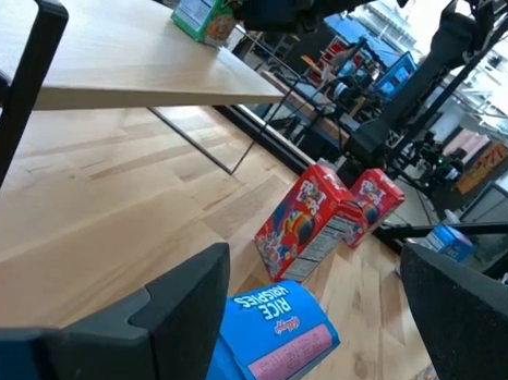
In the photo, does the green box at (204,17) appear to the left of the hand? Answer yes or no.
Yes.
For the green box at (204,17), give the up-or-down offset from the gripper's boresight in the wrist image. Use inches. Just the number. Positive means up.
4
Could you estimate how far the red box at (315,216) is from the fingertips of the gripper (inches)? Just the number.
10
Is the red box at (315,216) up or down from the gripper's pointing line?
down
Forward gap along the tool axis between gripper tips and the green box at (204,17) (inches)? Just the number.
14
